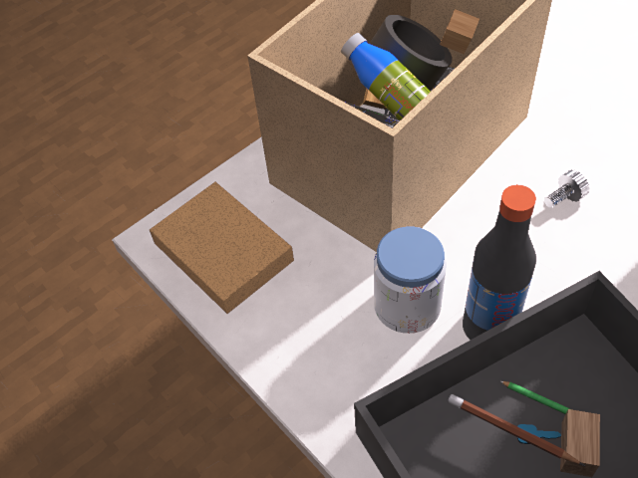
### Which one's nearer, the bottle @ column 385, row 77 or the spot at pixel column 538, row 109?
bottle @ column 385, row 77

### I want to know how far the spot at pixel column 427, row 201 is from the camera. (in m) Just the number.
0.956

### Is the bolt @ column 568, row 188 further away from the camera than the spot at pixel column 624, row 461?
Yes

